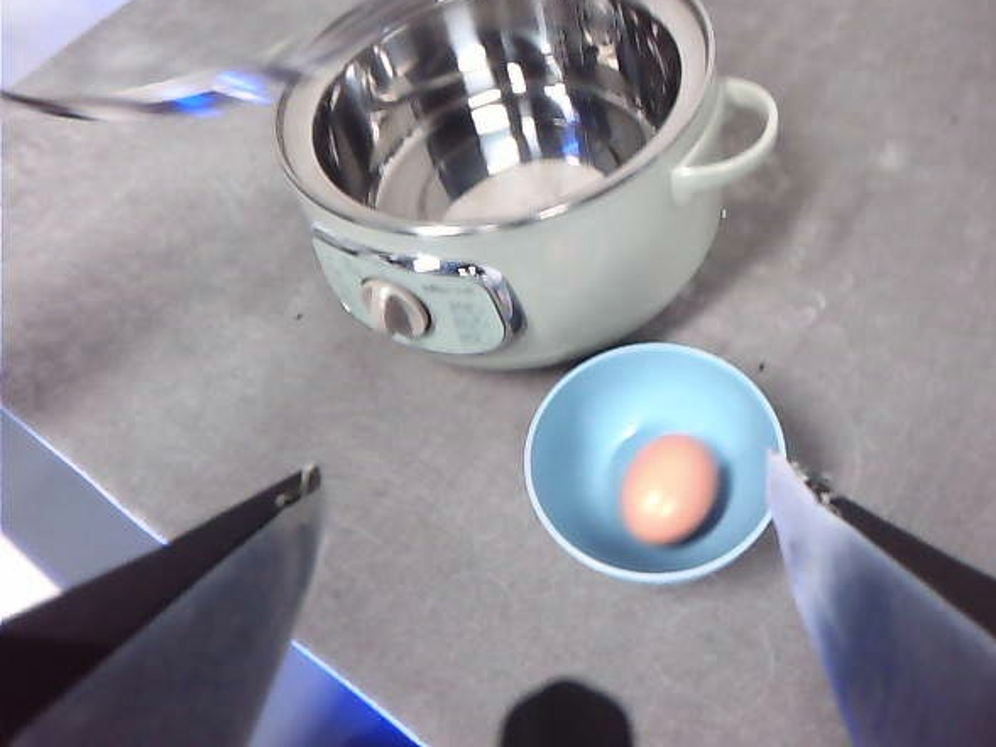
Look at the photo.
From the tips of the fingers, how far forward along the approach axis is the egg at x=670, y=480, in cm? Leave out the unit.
19.9
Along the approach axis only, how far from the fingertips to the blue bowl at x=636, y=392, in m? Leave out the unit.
0.246
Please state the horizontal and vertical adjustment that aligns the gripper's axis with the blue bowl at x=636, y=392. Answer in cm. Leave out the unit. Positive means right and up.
(+4.4, -9.8)
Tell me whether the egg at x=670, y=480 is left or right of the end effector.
right
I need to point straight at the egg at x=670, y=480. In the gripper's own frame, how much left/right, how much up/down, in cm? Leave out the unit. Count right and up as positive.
(+5.6, -12.2)
